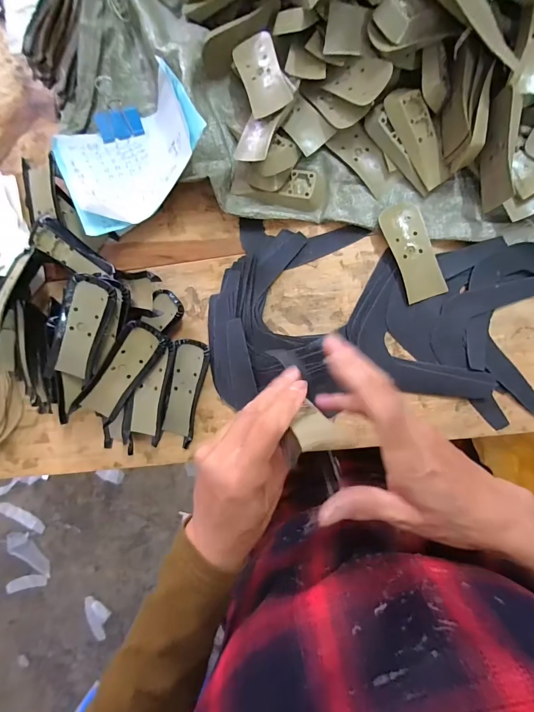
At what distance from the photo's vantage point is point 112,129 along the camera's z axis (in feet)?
1.361

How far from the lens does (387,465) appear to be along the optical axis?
0.216 m

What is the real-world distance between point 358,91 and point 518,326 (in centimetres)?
30.2

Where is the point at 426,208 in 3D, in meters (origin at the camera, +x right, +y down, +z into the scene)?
(0.179, -0.165, 0.378)

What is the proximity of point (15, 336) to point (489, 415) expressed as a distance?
1.781 ft

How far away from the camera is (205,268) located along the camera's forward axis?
1.325ft

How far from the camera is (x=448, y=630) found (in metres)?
0.169

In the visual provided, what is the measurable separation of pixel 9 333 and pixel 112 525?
946mm

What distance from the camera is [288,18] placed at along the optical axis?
364mm

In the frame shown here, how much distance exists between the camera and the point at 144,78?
1.388 feet

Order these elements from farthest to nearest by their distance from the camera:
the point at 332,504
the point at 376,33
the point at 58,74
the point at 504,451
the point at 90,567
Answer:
the point at 90,567
the point at 504,451
the point at 58,74
the point at 376,33
the point at 332,504

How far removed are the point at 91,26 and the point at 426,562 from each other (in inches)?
24.47

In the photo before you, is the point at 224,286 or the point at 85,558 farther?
the point at 85,558

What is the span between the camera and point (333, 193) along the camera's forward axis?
15.16 inches

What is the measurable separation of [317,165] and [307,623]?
43.0cm

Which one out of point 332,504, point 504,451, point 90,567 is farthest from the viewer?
point 90,567

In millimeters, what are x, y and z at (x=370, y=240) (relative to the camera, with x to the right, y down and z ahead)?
(118, -133, 385)

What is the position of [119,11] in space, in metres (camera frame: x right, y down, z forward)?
(-0.187, -0.437, 0.427)

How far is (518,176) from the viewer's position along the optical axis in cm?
33.9

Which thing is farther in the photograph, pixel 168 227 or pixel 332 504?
pixel 168 227

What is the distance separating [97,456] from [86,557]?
0.995 metres

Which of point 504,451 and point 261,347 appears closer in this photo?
point 261,347

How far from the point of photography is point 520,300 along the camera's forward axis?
0.365 metres
